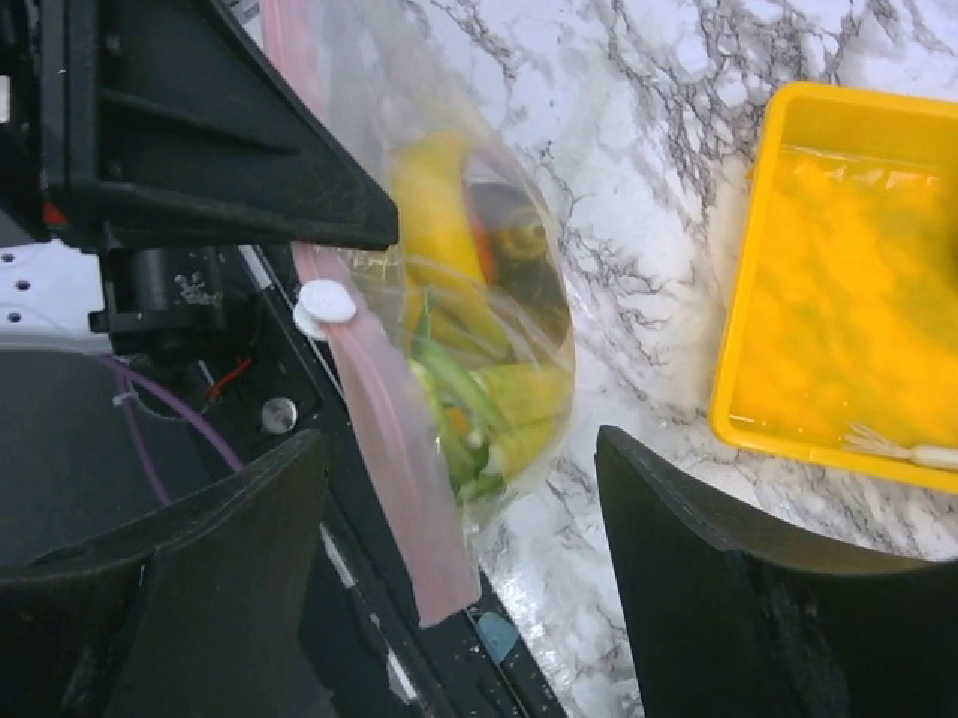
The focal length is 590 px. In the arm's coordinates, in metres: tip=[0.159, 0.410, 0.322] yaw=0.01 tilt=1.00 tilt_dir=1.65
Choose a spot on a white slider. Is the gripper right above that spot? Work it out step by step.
White slider: pixel (324, 302)
Going straight down, the gripper lands at: (464, 439)
Offset right in the image ≈ -0.037 m
Offset up in the image ≈ 0.037 m
Image right, in the arm's axes = (cos(yaw), sin(yaw)) = (cos(0.01), sin(0.01)) = (1.000, 0.010)
Image up, in the arm's axes = (-sin(yaw), cos(yaw)) = (-0.010, 1.000)
Move = offset right * image right + offset up * image up = -0.037 * (1.000, 0.010) + 0.037 * (-0.010, 1.000) = (-0.037, 0.037) m
Goal = tip + move = (0.159, 0.410) + (-0.037, 0.037) = (0.122, 0.447) m
Distance to move = sqrt((-0.037)^2 + 0.037^2) = 0.052 m
Lined up (within 0.02 m)? 0.052 >= 0.02, so no
